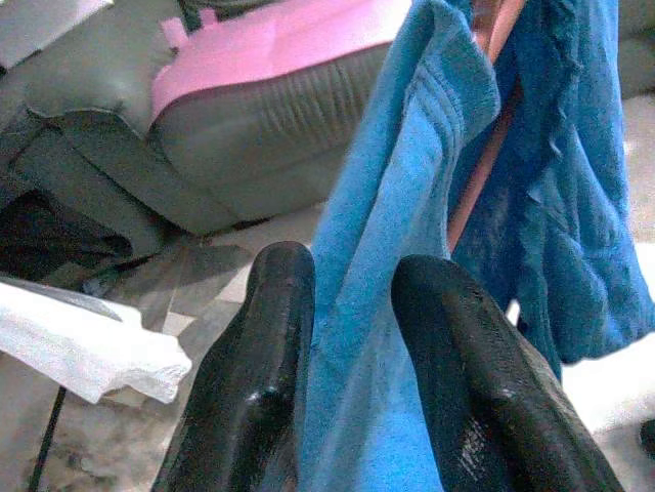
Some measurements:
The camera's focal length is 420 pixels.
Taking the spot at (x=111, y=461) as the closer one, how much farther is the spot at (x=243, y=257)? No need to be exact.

about 20 cm

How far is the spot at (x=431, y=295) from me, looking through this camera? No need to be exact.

about 8 cm

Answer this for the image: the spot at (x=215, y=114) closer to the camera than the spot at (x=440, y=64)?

no

